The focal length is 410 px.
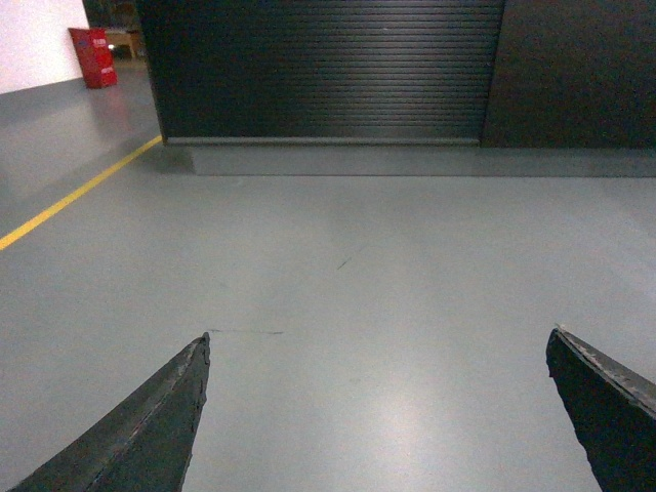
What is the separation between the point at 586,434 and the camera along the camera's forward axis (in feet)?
0.27

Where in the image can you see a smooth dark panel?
(574, 72)

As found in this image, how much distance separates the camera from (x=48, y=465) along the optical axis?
0.06 metres

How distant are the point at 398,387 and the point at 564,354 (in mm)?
795

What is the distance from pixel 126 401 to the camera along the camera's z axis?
78mm

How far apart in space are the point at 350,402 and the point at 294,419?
114mm

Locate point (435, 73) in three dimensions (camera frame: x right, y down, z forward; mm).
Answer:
(381, -701, 1592)

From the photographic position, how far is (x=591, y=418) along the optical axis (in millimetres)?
81

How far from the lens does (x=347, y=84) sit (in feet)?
5.43

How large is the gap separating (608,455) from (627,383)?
14 mm

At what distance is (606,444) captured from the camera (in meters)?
0.08

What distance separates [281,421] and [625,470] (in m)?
0.77

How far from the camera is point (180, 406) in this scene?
3.26 inches

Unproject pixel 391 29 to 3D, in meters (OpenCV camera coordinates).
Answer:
(0.202, -0.838, 1.527)

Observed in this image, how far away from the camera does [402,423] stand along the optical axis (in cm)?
76.8
